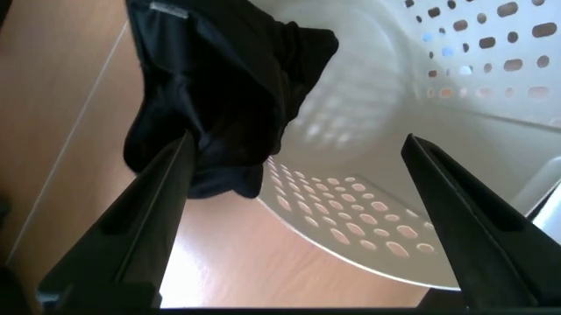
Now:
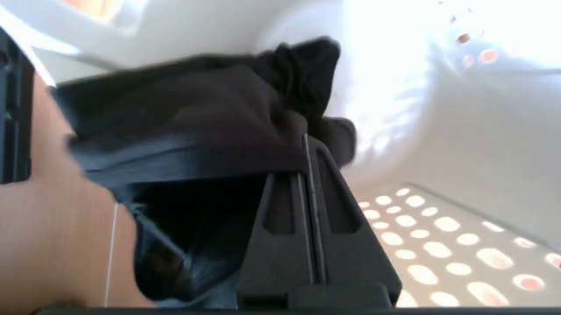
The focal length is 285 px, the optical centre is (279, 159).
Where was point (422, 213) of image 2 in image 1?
[362, 195]
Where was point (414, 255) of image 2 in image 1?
[350, 218]
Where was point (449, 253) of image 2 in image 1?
[375, 222]
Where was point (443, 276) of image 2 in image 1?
[369, 233]
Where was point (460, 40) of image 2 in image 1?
[429, 74]
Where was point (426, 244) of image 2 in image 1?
[361, 214]
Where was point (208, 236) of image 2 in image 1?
[228, 132]
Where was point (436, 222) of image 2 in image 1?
[371, 203]
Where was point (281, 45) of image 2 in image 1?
[292, 23]
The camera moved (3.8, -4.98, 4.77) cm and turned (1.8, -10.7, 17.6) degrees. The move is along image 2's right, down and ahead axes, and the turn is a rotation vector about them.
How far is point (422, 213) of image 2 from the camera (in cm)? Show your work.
Same point in image 1: (362, 195)
Lens distortion: small
Without the rotation = (362, 195) rotated by (-1.8, 10.7, -17.6) degrees = (433, 170)
Disparity in y = 170 - 213 = -43 px
Pixels from centre = 170 - 159 = 11 px
Depth = (focal length × move down - pixels from centre × move ahead) / disparity = (285 × (-4.98) - 11 × 4.77) / (-43) = (-1419.3 - 52.47) / (-43) = -1471.77 / (-43) = 34.2 cm
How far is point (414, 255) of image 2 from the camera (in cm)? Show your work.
Same point in image 1: (350, 218)
Lens distortion: small
Without the rotation = (350, 218) rotated by (-1.8, 10.7, -17.6) degrees = (427, 197)
Disparity in y = 197 - 255 = -58 px
Pixels from centre = 197 - 159 = 38 px
Depth = (focal length × move down - pixels from centre × move ahead) / disparity = (285 × (-4.98) - 38 × 4.77) / (-58) = (-1419.3 - 181.26) / (-58) = -1600.56 / (-58) = 27.6 cm
